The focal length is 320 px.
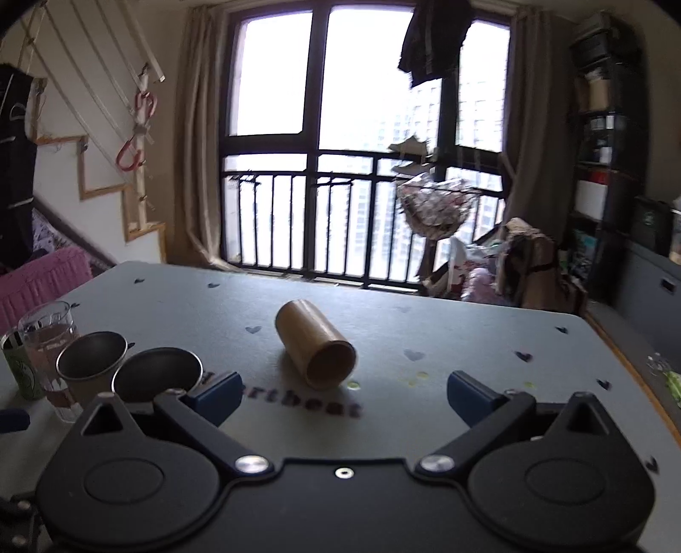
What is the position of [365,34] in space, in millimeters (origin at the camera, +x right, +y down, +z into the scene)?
(115, -1636, 1488)

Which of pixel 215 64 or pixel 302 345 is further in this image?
pixel 215 64

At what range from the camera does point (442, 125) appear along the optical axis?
1.63 meters

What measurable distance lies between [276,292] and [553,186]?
5.639 feet

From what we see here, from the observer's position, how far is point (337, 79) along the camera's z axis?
1646 mm

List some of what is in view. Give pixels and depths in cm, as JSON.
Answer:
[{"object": "grey table", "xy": [447, 332], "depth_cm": 50.2}, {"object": "steel cups", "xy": [124, 374], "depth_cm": 21.1}, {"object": "tan wooden cup", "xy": [315, 343], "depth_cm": 33.9}]

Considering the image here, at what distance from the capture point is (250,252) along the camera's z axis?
2165 millimetres

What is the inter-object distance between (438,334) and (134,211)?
1373 millimetres

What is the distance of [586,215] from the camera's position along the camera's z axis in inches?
47.49

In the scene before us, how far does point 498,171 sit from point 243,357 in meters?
1.77

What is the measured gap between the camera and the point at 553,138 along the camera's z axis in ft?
4.52

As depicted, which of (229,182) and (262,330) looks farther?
(229,182)

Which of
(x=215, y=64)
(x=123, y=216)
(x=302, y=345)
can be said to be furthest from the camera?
(x=215, y=64)

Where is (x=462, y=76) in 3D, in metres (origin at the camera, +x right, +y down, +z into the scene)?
(0.674, -1.283, 1.446)

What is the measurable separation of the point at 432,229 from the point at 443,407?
1041mm

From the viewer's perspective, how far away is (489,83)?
4.645ft

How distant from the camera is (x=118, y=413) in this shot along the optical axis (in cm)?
6.5

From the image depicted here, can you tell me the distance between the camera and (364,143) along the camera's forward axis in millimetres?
1778
